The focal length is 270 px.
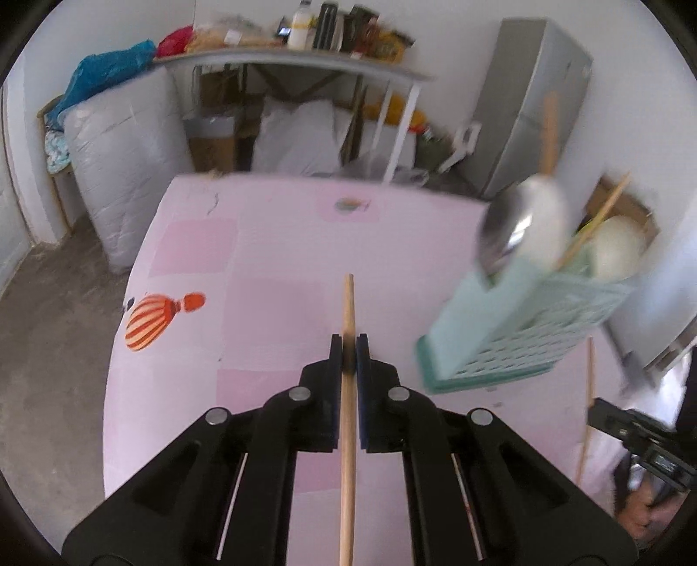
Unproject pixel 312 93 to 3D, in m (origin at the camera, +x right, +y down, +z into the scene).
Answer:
(-0.248, -1.238, 1.482)

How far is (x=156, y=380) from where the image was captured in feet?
0.514

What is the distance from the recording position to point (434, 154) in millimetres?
1830

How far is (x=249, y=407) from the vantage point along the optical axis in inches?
6.52

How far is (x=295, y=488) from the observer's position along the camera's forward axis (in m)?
0.132

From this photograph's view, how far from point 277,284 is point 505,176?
2.039m

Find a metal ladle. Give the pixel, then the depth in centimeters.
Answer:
(519, 222), 11.8 centimeters

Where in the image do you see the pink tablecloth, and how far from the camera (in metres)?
(270,314), 0.226 metres

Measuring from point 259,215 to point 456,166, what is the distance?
2.280m

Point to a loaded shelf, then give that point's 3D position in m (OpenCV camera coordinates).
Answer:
(305, 57), at (-0.149, -0.742, 0.667)

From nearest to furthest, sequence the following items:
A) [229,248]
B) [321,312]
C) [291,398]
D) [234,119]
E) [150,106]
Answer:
[291,398]
[321,312]
[229,248]
[150,106]
[234,119]

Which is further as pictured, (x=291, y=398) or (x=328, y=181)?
(x=328, y=181)

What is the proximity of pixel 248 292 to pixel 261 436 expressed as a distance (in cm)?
19.6

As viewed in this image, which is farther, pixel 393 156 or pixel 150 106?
pixel 393 156

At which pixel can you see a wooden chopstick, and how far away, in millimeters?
[349,305], 150 millimeters

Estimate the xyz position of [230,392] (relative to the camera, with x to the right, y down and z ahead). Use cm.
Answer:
(-8.7, 8.4, 16.9)

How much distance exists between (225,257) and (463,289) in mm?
229

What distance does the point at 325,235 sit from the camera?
0.321 m

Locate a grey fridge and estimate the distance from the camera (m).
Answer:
[536, 100], 1.210 m

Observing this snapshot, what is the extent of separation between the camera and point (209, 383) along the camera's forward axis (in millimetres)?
169

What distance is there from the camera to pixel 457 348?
0.167m

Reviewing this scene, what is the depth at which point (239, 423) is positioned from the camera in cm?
6.4
